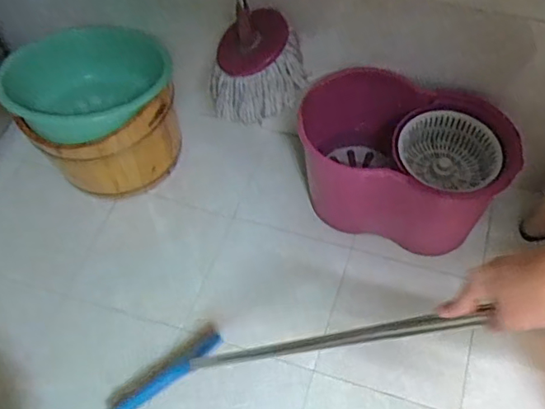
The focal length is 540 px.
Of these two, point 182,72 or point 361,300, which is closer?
point 361,300

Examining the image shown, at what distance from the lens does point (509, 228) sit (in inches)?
47.15

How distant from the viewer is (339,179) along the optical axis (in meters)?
1.045

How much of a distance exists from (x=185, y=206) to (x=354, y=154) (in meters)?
0.444

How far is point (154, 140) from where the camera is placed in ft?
4.047

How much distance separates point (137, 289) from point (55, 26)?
2.208 ft

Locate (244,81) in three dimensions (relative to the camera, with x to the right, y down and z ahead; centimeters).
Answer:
(-5.5, -24.5, 107.1)

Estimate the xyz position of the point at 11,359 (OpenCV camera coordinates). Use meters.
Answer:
(-0.527, 0.314, 1.114)

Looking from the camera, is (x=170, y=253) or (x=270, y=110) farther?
(x=170, y=253)

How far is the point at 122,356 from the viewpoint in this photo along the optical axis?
1.146m

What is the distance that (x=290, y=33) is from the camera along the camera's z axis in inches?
43.24

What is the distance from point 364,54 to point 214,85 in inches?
12.64

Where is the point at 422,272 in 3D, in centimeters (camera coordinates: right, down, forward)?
(33.3, 15.1, 117.1)

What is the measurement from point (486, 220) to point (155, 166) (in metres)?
0.784

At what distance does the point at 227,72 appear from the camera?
3.859ft

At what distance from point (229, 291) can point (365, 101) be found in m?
0.524

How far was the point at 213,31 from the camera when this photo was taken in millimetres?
1228

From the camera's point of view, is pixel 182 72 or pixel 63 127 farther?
pixel 182 72

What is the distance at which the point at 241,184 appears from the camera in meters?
1.388

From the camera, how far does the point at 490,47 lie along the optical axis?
1019 mm

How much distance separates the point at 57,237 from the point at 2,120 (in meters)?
0.320
